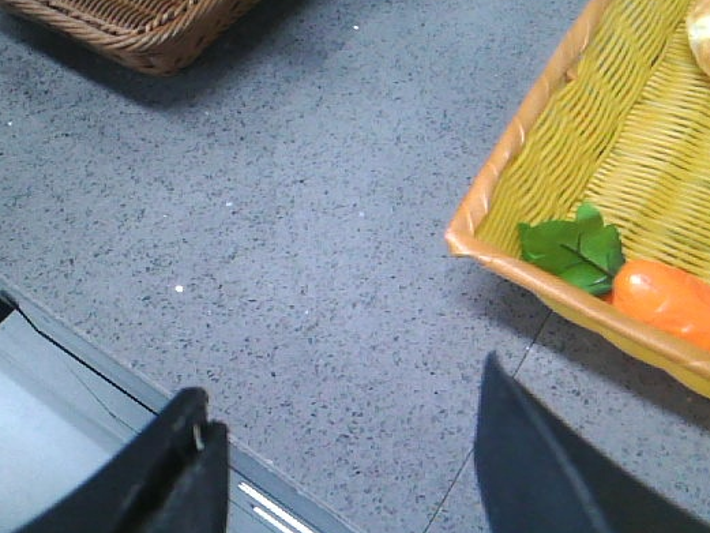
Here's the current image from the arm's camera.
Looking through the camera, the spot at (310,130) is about 435 millimetres away.
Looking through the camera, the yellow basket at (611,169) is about 404 millimetres away.
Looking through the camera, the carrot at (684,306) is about 312 millimetres away.
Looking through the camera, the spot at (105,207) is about 402 millimetres away.
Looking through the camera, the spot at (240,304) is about 366 millimetres away.
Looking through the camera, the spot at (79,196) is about 407 millimetres away.
